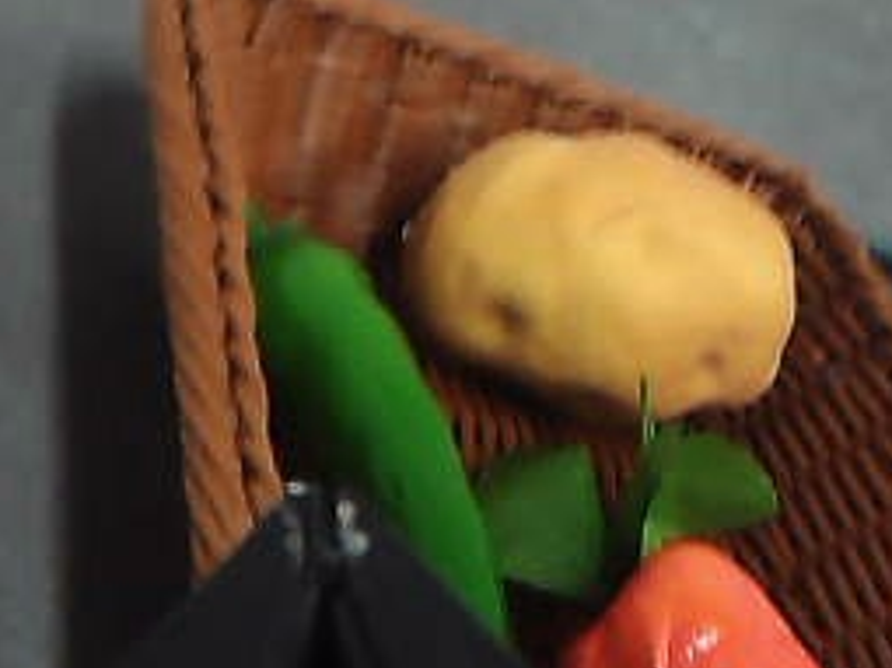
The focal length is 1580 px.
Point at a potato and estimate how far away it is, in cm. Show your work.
Position in the image: (589, 264)
Endpoints: (439, 192), (781, 352)
Apparent span = sqrt((781 - 439)^2 + (352 - 192)^2) = 378 px
Actual span: about 8.7 cm
Depth = focal length * actual span / apparent span = 1580 * 8.7 / 378 = 36.4 cm
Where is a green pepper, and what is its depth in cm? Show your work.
Position in the image: (348, 386)
Endpoints: (310, 459), (436, 396)
Apparent span = sqrt((436 - 310)^2 + (459 - 396)^2) = 141 px
Actual span: about 2.6 cm
Depth = focal length * actual span / apparent span = 1580 * 2.6 / 141 = 29.1 cm
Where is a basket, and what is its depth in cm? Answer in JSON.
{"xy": [316, 99], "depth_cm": 37.7}
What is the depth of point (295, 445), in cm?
30.3
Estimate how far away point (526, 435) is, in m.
0.36
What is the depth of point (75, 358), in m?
0.33
